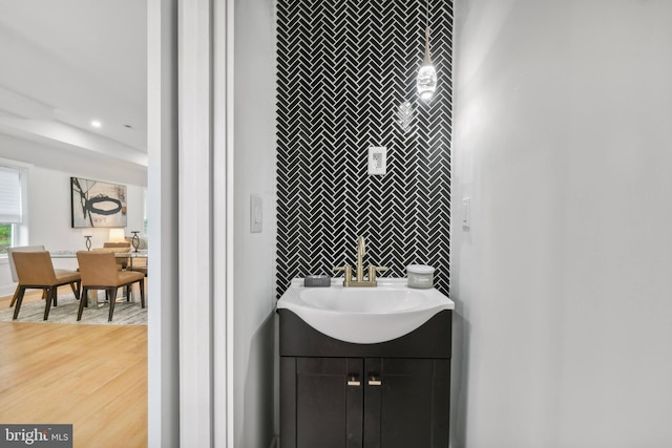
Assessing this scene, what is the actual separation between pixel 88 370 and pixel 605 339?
313 centimetres

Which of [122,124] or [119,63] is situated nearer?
[119,63]

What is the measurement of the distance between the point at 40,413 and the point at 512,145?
2815mm

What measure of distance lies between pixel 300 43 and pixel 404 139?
0.73 meters

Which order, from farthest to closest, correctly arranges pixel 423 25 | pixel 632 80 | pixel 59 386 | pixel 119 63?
pixel 119 63
pixel 59 386
pixel 423 25
pixel 632 80

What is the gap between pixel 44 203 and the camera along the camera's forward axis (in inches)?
205

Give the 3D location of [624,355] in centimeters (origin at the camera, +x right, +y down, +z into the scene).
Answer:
(58, 26, 64)

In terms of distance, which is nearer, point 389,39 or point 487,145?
point 487,145

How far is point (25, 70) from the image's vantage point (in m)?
3.25

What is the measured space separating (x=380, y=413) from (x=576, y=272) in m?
0.92

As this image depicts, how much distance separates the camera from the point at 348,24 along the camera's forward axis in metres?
1.65

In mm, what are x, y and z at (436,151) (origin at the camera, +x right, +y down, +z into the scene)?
(518, -374, 1644)

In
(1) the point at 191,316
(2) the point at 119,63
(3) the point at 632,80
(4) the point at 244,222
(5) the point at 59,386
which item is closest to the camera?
(3) the point at 632,80

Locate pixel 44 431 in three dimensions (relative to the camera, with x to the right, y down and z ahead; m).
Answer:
(-1.52, 1.09, 1.67)

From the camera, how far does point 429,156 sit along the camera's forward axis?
165 cm

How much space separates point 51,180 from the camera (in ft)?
17.6

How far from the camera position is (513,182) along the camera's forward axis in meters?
1.06

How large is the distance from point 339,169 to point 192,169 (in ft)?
3.03

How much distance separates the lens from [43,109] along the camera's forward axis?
13.5ft

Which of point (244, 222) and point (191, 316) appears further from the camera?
point (244, 222)

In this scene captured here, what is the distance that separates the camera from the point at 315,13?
1.65 metres

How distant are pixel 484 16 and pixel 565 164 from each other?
0.83 metres

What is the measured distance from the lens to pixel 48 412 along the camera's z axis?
6.15 feet
